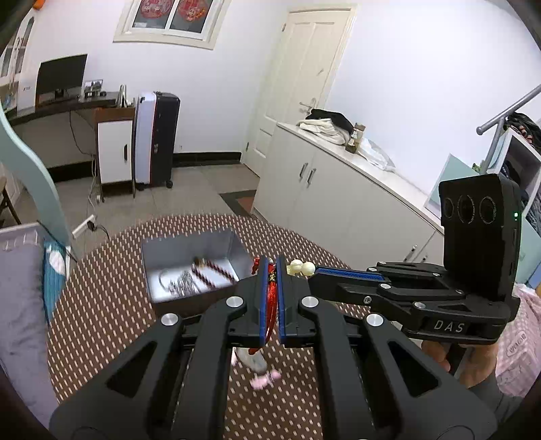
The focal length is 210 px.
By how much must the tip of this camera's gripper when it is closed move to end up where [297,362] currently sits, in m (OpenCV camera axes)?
(0.034, 0.166, 0.090)

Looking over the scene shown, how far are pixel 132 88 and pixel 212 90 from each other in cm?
84.3

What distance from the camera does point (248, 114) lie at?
7.479 ft

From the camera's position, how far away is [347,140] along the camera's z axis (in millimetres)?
1283

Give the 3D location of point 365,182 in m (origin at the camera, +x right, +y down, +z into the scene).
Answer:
(0.448, -0.127, 0.927)

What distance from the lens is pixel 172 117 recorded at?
1.326m

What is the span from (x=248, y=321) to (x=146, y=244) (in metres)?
0.230

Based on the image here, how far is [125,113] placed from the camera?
3.329 ft

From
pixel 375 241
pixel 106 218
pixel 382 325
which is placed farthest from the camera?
pixel 106 218

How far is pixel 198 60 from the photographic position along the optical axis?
155.9 cm

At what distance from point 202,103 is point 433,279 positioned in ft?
7.404

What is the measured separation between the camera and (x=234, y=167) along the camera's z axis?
2.423 m

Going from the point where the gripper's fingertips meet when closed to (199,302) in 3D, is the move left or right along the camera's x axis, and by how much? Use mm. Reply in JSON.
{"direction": "left", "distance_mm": 86}

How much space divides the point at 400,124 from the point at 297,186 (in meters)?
0.832

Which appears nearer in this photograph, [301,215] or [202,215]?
[202,215]

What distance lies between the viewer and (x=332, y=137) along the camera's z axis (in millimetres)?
1275

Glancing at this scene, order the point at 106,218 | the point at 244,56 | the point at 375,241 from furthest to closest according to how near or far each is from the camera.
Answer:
the point at 244,56
the point at 106,218
the point at 375,241

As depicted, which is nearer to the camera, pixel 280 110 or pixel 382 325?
pixel 382 325

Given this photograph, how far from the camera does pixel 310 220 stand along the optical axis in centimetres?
123.3

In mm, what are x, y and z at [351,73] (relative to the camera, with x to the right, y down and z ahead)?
(616, -1050, 1288)

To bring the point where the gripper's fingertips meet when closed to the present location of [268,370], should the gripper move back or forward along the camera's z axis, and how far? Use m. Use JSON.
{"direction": "forward", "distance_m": 0.072}

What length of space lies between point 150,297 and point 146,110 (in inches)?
57.51

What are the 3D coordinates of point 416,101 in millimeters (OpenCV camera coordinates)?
(936, -699, 985)

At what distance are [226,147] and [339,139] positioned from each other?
1516 millimetres

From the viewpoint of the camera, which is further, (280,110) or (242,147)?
(242,147)

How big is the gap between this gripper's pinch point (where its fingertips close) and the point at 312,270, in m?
0.029

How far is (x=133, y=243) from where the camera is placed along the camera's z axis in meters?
0.297
